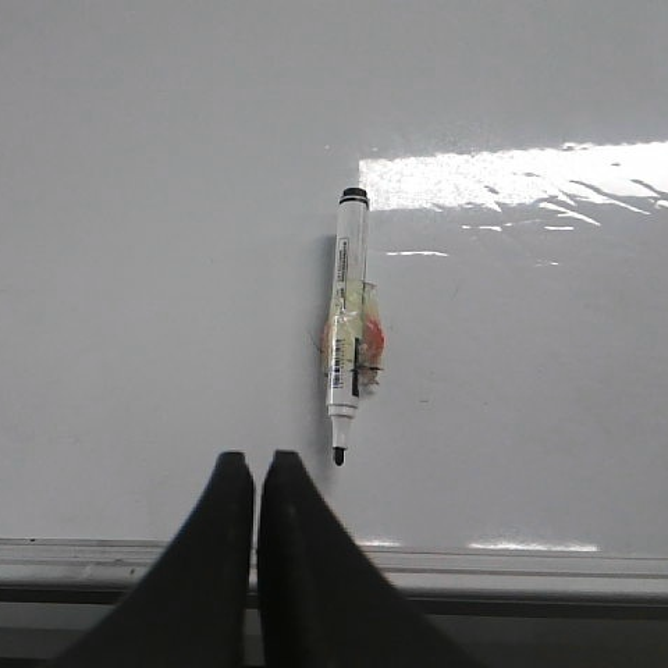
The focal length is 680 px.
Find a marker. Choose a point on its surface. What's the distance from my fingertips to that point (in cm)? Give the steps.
Where the fingertips would meet: pixel (256, 501), depth ≈ 11.6 cm
Marker: pixel (345, 327), depth ≈ 32.2 cm
Ahead = object depth - fingertip depth = 32.2 - 11.6 = 20.6 cm
Right of the fingertips ≈ 4.2 cm
Down from the fingertips ≈ -2.3 cm
Straight-line distance = sqrt(ahead^2 + right^2 + down^2) = sqrt(20.6^2 + 4.2^2 + (-2.3)^2) = 21.1 cm
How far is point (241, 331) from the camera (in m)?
0.350
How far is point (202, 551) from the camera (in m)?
0.081
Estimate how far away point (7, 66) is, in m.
0.427
